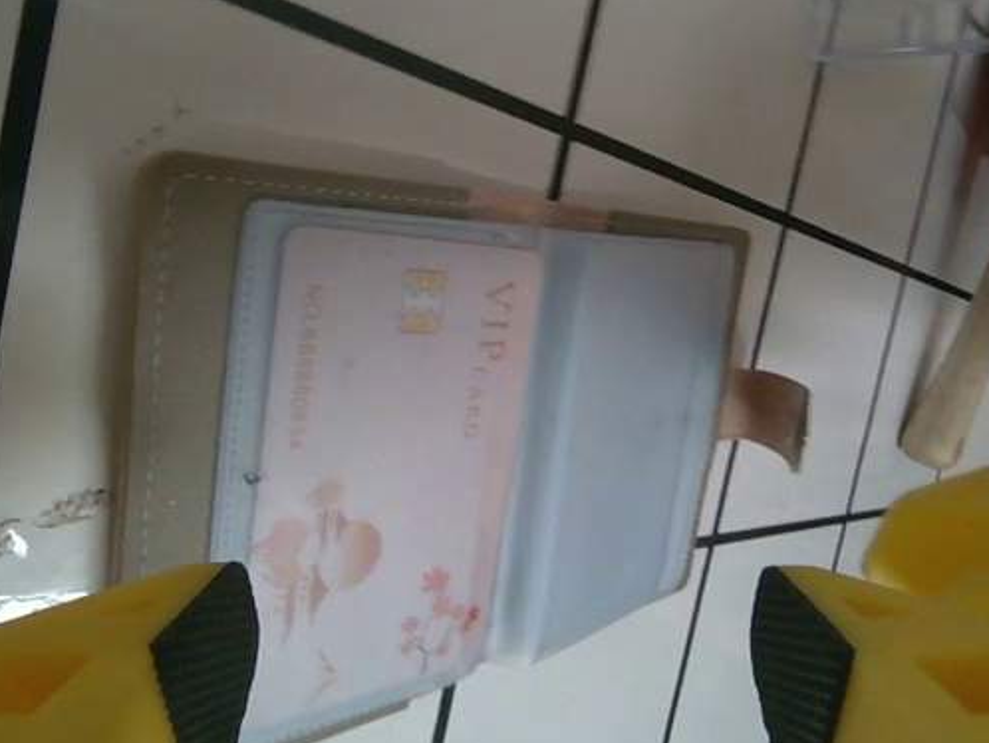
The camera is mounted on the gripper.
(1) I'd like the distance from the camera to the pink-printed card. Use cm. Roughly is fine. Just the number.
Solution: 14
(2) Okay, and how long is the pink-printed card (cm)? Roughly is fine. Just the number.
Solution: 9
